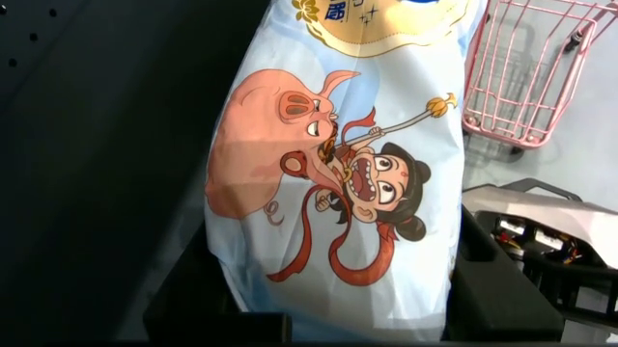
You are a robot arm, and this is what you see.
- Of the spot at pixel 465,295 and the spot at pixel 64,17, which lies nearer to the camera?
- The spot at pixel 465,295.
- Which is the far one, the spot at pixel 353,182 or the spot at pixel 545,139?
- The spot at pixel 545,139.
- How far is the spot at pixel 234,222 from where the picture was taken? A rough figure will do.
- 92 millimetres.
